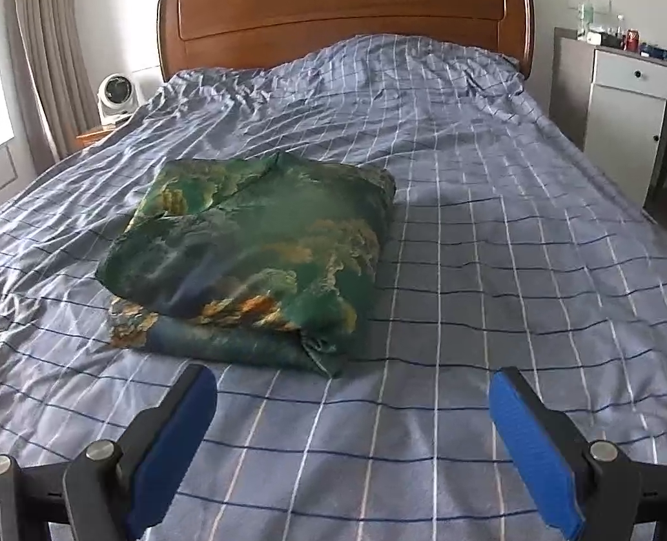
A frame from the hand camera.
Q: does the blue checked bed at pixel (488, 264) sit further than 260 mm away from the lens
Reply YES or NO.
A: YES.
Q: Which sits in front relative to the camera, the surface at (35, 120) or the surface at (40, 263)?
A: Going with the surface at (40, 263).
Q: What's the distance from my viewpoint to the surface at (188, 86) (millimetres)?
A: Its depth is about 1493 mm.
Q: Along the viewing direction, how far away is the surface at (443, 214) (millimetres)?
A: Roughly 581 mm from the viewpoint.
